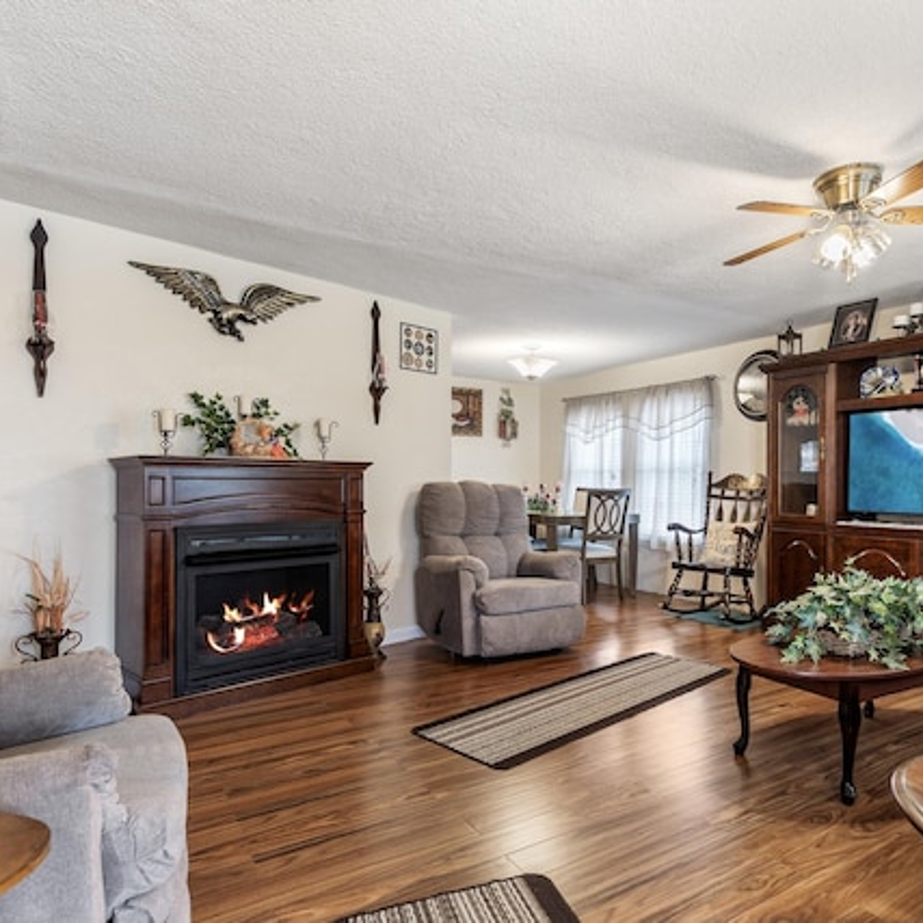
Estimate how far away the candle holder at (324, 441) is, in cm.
408.0
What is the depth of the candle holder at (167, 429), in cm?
332.6
